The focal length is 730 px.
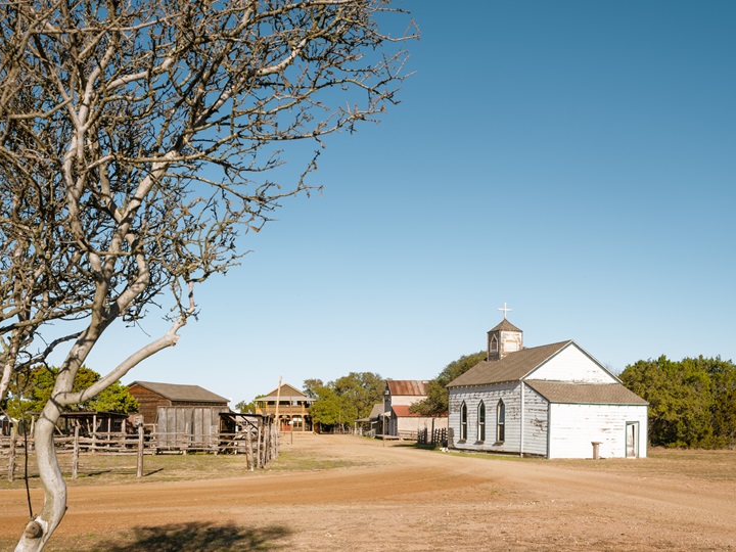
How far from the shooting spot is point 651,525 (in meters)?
16.9

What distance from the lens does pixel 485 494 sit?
23.4 meters

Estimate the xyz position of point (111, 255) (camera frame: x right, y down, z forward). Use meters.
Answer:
(-2.22, -0.18, 6.32)

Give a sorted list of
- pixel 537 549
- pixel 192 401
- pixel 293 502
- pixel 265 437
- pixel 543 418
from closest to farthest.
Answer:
pixel 537 549
pixel 293 502
pixel 265 437
pixel 543 418
pixel 192 401

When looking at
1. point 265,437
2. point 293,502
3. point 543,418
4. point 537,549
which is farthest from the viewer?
point 543,418

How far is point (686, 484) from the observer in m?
27.6

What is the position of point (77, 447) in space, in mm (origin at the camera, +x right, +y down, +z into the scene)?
(-12005, 7068, 30007)

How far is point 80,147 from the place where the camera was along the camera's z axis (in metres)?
6.26

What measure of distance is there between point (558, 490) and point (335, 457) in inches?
855

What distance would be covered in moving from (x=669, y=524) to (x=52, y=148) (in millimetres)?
15967

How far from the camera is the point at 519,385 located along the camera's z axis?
44638 mm

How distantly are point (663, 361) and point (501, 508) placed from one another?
44110mm

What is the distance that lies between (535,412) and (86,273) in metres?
40.0

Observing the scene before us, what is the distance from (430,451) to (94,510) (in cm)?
3698

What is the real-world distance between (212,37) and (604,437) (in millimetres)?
42014

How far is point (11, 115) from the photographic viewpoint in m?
6.10

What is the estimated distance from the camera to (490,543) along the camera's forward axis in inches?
568

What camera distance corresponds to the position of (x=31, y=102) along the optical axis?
23.0 feet

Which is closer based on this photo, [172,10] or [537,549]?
[172,10]

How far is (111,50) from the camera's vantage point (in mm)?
6377

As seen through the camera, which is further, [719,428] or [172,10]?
[719,428]

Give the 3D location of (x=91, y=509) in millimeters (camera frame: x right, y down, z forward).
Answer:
(-7474, 6313, 19651)

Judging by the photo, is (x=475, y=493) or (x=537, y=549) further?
(x=475, y=493)
